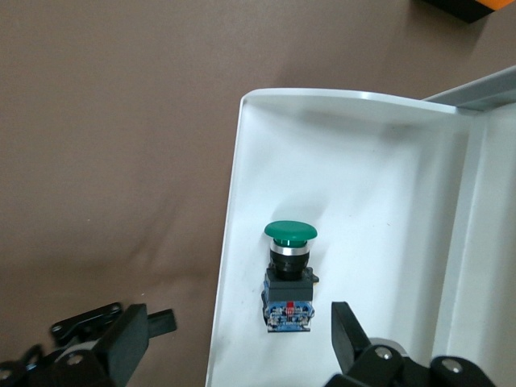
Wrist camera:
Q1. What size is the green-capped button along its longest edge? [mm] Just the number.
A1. 36

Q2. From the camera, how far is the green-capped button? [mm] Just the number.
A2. 220

